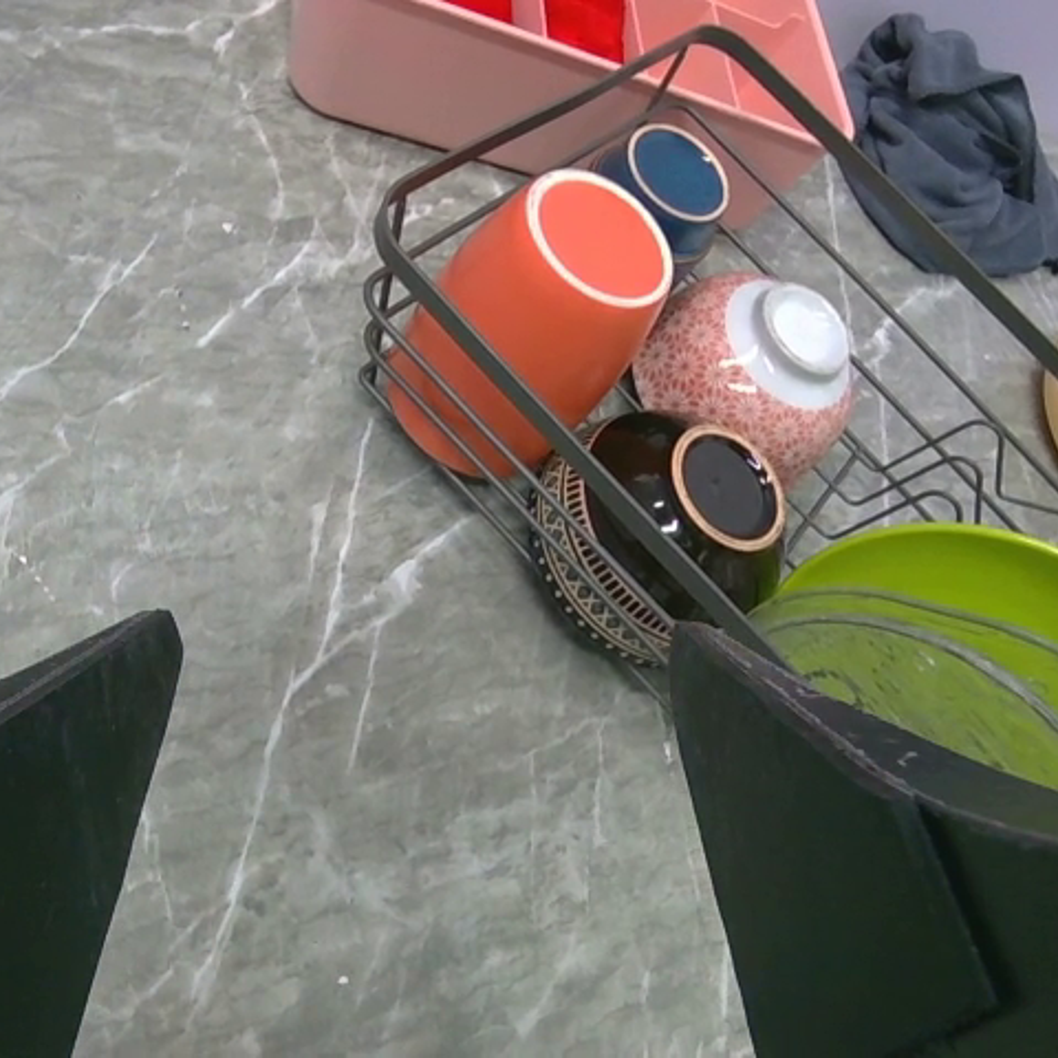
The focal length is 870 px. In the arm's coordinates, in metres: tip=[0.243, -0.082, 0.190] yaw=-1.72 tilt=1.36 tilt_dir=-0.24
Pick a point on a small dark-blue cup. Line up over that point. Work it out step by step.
Small dark-blue cup: at (666, 166)
Where the gripper would land: (238, 797)
Offset right in the image ~ 0.126 m
Offset up in the image ~ 0.250 m
Image right, in the arm's axes = (cos(yaw), sin(yaw)) = (cos(-1.72), sin(-1.72)) = (-0.149, -0.989)
Image up, in the arm's axes = (-sin(yaw), cos(yaw)) = (0.989, -0.149)
Move = offset right * image right + offset up * image up = 0.126 * (-0.149, -0.989) + 0.250 * (0.989, -0.149) = (0.228, -0.162) m
Target = tip + move = (0.243, -0.082) + (0.228, -0.162) = (0.471, -0.244) m
Distance to move = sqrt(0.228**2 + (-0.162)**2) = 0.280 m
Lined up before the move (within 0.02 m)? 0.280 >= 0.02, so no
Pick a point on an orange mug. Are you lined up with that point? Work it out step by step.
Orange mug: at (563, 274)
Where the gripper would land: (238, 797)
Offset right in the image ~ 0.062 m
Offset up in the image ~ 0.148 m
Image right, in the arm's axes = (cos(yaw), sin(yaw)) = (cos(-1.72), sin(-1.72)) = (-0.149, -0.989)
Image up, in the arm's axes = (-sin(yaw), cos(yaw)) = (0.989, -0.149)
Move = offset right * image right + offset up * image up = 0.062 * (-0.149, -0.989) + 0.148 * (0.989, -0.149) = (0.137, -0.083) m
Target = tip + move = (0.243, -0.082) + (0.137, -0.083) = (0.380, -0.165) m
Distance to move = sqrt(0.137**2 + (-0.083)**2) = 0.160 m
Lined up (within 0.02 m)? 0.160 >= 0.02, so no
